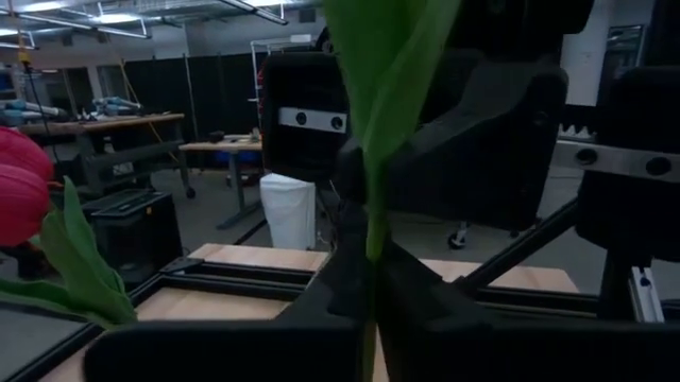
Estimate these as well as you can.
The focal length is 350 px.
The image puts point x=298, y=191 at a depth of 227 cm.
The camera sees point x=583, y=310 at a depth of 48 cm.
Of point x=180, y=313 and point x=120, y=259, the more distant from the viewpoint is point x=120, y=259.
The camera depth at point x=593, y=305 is 49 cm.
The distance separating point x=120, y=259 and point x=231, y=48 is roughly 341 cm.
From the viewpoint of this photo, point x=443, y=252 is 246 cm away.
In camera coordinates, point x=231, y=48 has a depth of 460 cm.
